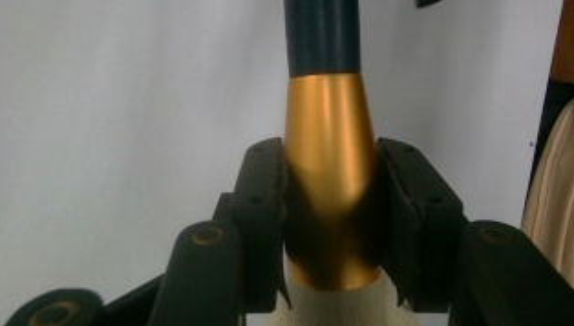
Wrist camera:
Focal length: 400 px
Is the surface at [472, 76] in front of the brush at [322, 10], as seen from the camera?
No

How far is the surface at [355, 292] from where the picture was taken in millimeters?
About 80 millimeters

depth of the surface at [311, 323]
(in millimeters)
About 80 millimeters

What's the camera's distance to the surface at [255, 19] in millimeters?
About 171 millimeters

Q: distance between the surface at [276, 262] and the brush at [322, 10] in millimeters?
About 47 millimeters

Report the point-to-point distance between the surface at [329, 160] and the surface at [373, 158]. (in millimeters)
About 10 millimeters

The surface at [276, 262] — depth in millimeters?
About 72 millimeters

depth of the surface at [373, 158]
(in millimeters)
About 80 millimeters

